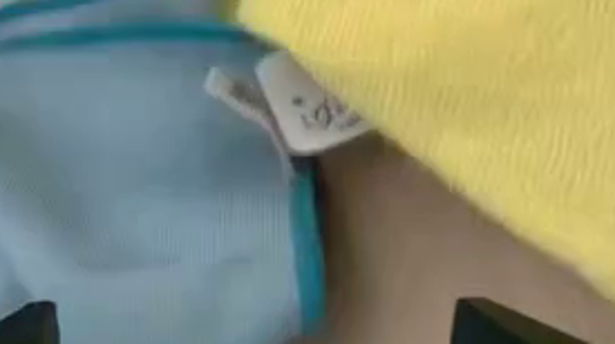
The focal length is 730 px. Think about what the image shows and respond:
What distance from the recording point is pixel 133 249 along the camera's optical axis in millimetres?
226

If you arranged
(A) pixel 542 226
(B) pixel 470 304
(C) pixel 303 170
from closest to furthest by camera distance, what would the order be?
(B) pixel 470 304, (A) pixel 542 226, (C) pixel 303 170

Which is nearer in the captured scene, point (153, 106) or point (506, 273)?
point (506, 273)

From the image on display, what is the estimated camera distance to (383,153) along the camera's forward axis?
0.207 m

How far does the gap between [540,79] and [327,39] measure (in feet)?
0.164

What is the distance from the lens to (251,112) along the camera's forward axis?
0.209 m

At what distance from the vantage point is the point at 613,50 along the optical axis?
0.532 feet

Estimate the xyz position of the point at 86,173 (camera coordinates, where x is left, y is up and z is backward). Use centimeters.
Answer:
(7.4, 0.0, -23.4)

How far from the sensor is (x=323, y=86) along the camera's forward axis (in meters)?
0.188

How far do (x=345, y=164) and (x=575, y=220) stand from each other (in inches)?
2.81

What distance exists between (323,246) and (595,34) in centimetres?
9.0

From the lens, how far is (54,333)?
0.096 metres

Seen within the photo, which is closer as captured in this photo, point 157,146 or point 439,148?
point 439,148

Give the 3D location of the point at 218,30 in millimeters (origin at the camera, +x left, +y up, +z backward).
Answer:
(28, 43, -219)

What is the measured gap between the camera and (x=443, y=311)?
0.185 metres

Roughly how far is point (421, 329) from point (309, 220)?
0.138 ft

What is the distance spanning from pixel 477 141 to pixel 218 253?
8.3 cm

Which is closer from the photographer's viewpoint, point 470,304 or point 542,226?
point 470,304

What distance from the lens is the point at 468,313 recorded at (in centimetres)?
10.7

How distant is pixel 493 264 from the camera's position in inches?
7.09

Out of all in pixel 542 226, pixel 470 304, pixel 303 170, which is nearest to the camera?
pixel 470 304

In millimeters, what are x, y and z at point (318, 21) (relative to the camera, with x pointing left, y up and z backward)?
(-2, 38, -186)

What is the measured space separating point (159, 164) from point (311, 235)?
56 millimetres
